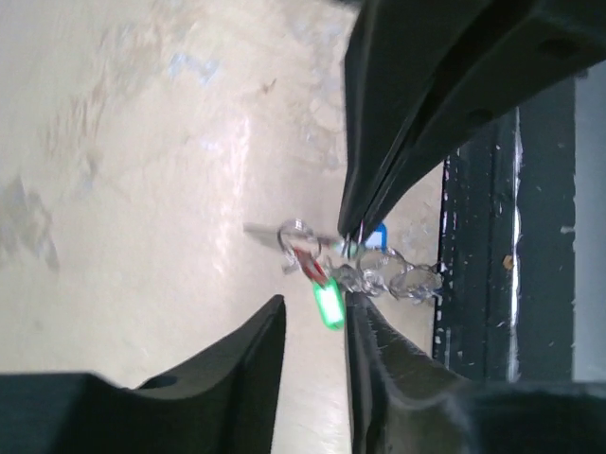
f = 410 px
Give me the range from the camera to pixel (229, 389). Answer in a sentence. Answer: It's 6.8cm away.
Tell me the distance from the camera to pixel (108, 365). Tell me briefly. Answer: Close to 39.0cm.
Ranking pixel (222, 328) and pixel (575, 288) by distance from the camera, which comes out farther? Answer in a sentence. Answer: Pixel (222, 328) is more distant.
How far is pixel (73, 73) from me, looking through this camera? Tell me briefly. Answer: 46.7cm from the camera.
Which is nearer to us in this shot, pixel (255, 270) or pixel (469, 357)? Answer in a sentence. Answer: Pixel (469, 357) is closest.
